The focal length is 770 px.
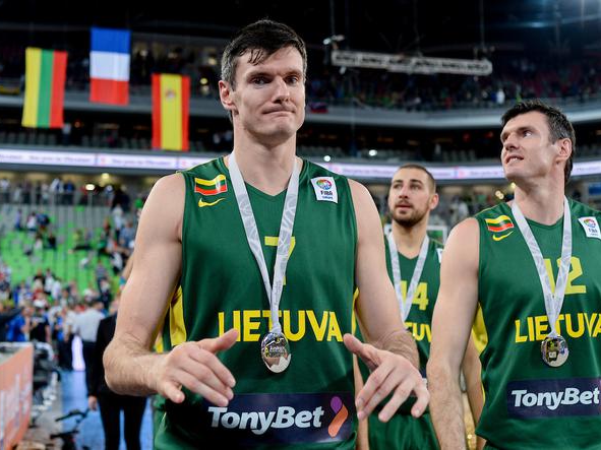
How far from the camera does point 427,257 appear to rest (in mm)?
5662

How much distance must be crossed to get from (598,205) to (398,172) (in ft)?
96.4

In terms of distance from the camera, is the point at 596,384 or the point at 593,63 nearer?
the point at 596,384

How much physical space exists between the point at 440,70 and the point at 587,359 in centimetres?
2335

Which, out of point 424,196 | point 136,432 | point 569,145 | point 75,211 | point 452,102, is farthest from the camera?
point 452,102

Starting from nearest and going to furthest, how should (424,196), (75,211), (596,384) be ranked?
(596,384) < (424,196) < (75,211)

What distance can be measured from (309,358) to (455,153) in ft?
116

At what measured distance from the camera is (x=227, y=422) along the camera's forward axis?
7.82 feet

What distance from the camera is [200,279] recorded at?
2505 millimetres

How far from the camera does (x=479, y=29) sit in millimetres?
40066

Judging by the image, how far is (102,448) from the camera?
9120 millimetres

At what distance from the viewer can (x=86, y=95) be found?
32818 millimetres

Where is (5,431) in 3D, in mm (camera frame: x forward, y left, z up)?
(7970, 3030, -2122)

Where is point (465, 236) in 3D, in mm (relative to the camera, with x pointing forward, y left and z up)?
(3614, -777, -53)

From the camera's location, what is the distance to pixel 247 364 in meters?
2.43

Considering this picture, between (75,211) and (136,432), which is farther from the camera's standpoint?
(75,211)

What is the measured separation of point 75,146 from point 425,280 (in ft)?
95.6

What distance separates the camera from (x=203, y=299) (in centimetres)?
250

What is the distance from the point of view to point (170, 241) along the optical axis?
2.52 meters

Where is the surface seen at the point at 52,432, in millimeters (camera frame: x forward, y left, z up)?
(10524, 3371, -2819)

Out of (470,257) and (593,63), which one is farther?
(593,63)

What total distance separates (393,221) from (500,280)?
2330 mm

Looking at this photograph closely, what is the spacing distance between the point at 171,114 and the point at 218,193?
18875 mm
